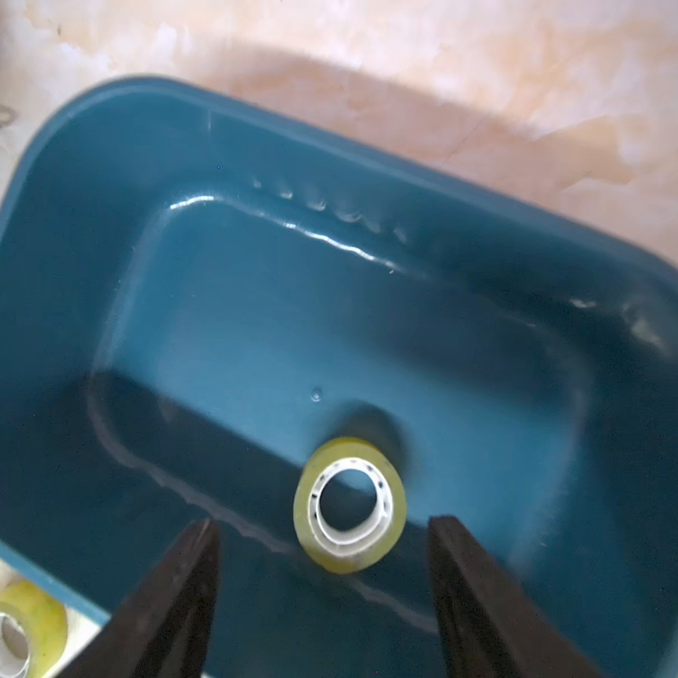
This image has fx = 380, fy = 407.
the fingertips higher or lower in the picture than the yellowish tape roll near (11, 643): Higher.
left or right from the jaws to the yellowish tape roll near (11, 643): Left.
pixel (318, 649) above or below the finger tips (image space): Below.
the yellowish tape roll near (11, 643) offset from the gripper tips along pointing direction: 1.9 inches.
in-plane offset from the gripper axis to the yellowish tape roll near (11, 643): 6.4 inches to the left, then 5.5 inches down.
